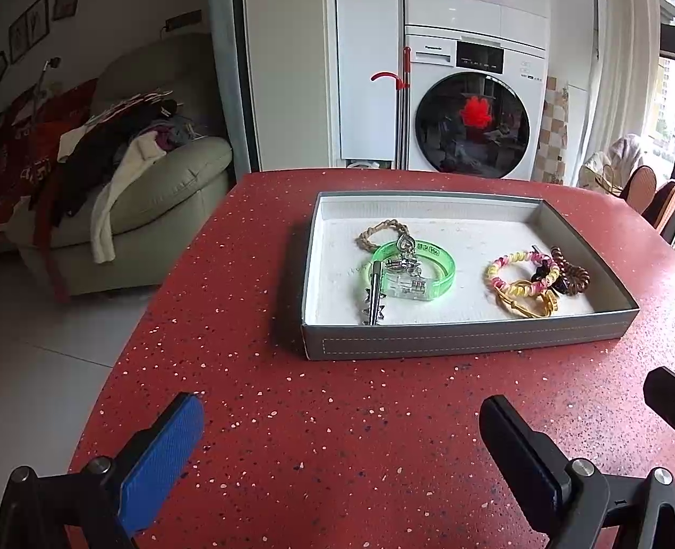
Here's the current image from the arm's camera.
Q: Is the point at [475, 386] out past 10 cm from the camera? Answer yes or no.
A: yes
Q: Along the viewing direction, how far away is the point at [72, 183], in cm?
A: around 77.3 cm
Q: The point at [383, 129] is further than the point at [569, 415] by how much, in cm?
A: around 111.0 cm
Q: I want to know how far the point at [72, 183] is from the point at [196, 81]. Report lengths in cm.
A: around 70.4 cm
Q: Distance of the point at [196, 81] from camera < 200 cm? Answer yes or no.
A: yes
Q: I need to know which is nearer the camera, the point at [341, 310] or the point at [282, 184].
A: the point at [341, 310]
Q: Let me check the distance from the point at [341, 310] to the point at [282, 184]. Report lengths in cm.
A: around 30.5 cm
